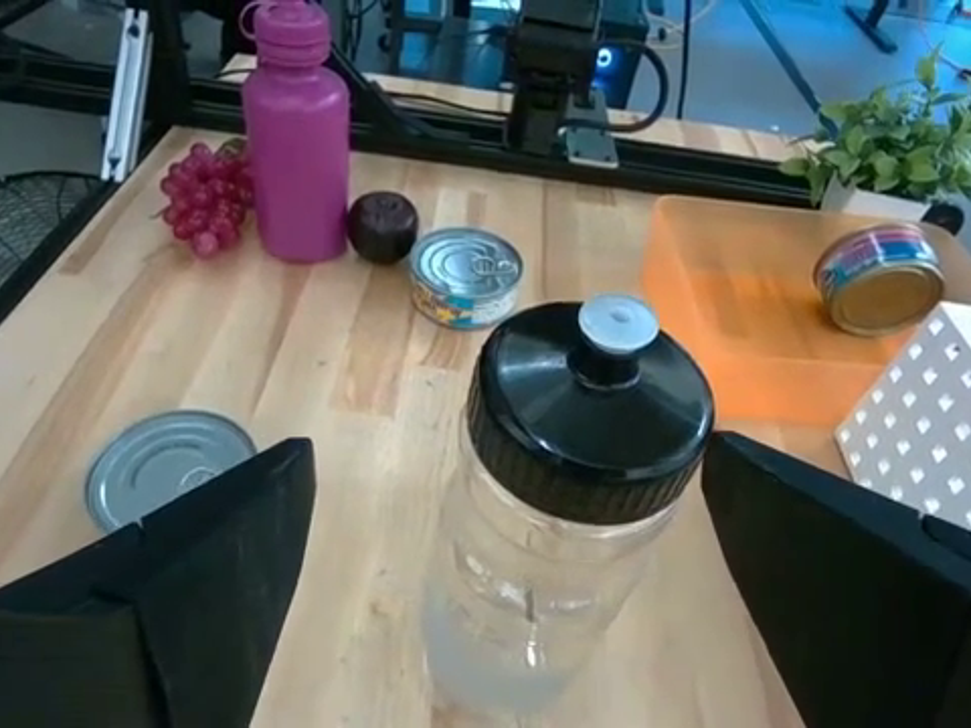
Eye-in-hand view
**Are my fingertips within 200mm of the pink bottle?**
no

